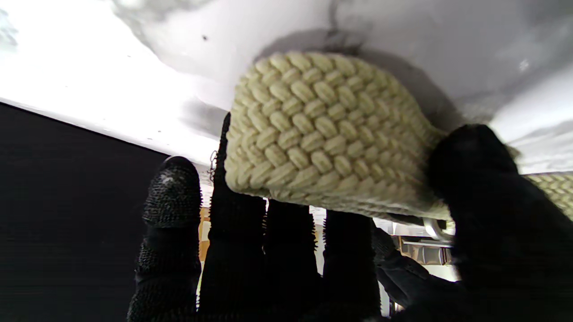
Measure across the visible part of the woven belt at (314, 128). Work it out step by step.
Real span ≈ 6.1 cm
Edge pixels: (231, 114), (432, 149)
Span in the image = √((432 − 231)² + (149 − 114)²) = 204 px
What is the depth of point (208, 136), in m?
0.13
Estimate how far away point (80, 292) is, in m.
0.13
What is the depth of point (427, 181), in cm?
7.2
